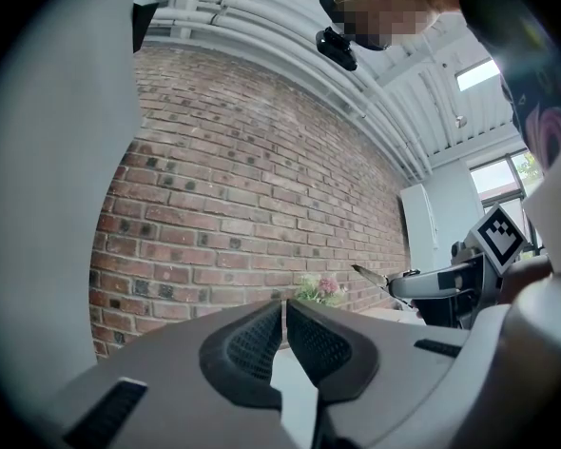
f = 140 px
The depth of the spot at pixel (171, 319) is 34 centimetres.
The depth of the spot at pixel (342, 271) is 74 centimetres.
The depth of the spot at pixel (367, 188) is 110 centimetres.
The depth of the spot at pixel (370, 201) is 108 centimetres.
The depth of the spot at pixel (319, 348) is 6 centimetres.
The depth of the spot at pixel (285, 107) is 83 centimetres.
